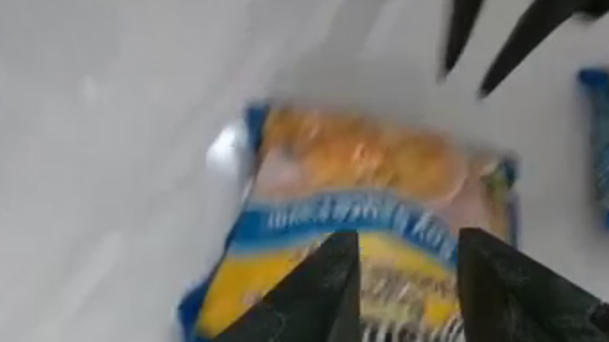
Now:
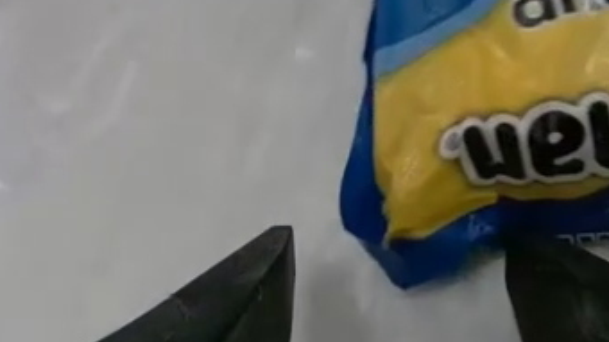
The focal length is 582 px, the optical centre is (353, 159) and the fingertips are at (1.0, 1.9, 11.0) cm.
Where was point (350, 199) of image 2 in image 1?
[188, 305]
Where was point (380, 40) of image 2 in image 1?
[235, 239]
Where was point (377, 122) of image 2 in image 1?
[217, 276]
